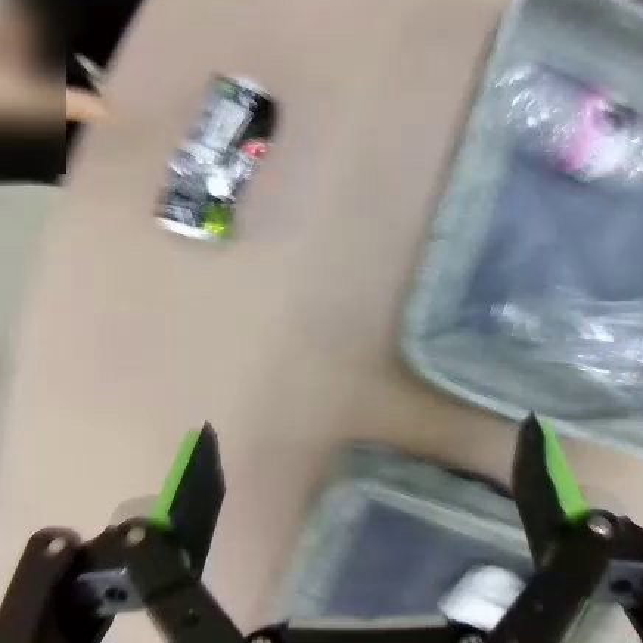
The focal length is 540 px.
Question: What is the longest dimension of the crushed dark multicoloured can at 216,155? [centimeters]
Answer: approximately 11.2 centimeters

